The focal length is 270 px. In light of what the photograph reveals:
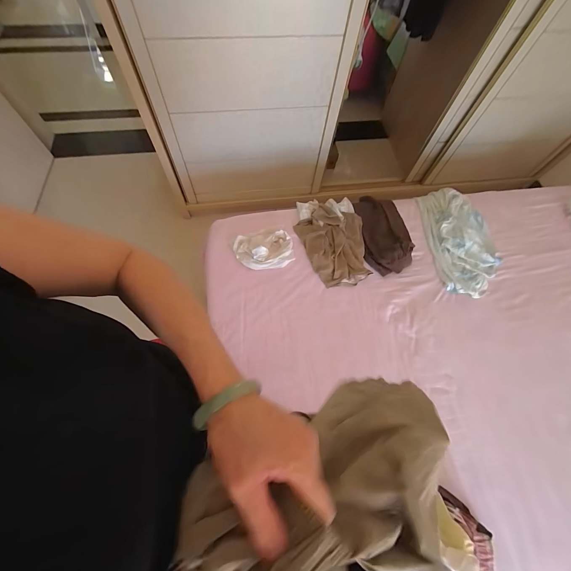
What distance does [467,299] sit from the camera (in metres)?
1.034

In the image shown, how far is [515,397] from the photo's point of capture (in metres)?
0.894

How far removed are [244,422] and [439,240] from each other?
3.758ft

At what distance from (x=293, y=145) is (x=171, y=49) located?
23.77 inches

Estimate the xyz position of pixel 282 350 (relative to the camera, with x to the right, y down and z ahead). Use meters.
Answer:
(-0.013, 0.219, 0.915)

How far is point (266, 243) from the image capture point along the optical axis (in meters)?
1.055

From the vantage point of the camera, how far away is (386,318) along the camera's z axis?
975mm

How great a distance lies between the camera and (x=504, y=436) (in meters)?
0.840

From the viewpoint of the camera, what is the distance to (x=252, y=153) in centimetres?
133.5

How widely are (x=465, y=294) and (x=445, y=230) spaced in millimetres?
268

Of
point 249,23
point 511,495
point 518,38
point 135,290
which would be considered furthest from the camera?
point 518,38

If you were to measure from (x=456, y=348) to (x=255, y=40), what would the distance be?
4.205 feet

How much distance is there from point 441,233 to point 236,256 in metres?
0.826

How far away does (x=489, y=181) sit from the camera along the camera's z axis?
1819 mm

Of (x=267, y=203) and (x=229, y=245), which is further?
(x=267, y=203)

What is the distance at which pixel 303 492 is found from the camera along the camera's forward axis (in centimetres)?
19.6

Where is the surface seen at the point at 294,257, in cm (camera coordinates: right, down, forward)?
(3.2, -10.9, 105.3)

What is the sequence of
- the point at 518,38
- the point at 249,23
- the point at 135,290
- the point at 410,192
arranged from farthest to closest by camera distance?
the point at 410,192 → the point at 518,38 → the point at 249,23 → the point at 135,290

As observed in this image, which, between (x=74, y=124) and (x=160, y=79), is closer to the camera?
(x=160, y=79)

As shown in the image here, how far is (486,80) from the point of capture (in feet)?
4.057

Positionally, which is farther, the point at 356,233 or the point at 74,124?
the point at 74,124

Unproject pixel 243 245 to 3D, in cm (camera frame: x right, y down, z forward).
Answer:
(-16.5, -15.5, 105.2)

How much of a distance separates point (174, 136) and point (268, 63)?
49.4 cm
